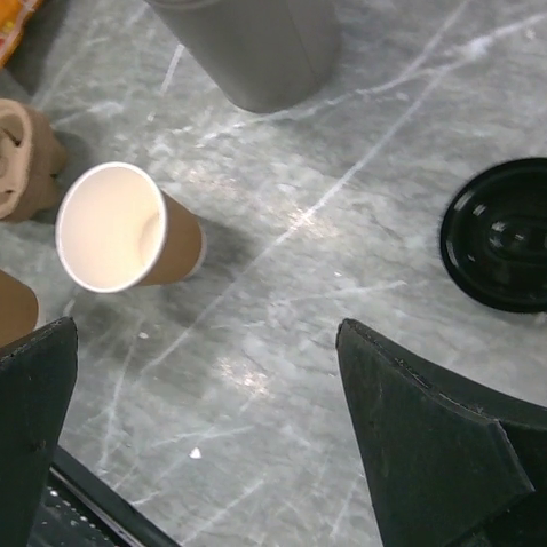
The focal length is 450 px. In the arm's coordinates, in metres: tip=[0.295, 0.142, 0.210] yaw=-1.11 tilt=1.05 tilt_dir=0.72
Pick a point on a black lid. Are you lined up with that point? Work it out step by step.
Black lid: pixel (518, 236)
Going straight down, the gripper lands at: (329, 327)
Error right in the picture ≈ 0.120 m
Error up in the picture ≈ 0.055 m
Picture right, in the arm's axes = (cos(yaw), sin(yaw)) = (cos(-1.11), sin(-1.11)) = (0.445, -0.896)
Picture up, in the arm's axes = (-sin(yaw), cos(yaw)) = (0.896, 0.445)
Move = error right × picture right + error up × picture up = 0.120 × (0.445, -0.896) + 0.055 × (0.896, 0.445) = (0.103, -0.083) m
New position = tip + move = (0.295, 0.142) + (0.103, -0.083) = (0.398, 0.059) m
Length of the move = √(0.103² + (-0.083)²) = 0.132 m
Lined up (within 0.02 m)? 0.132 ≥ 0.02, so no
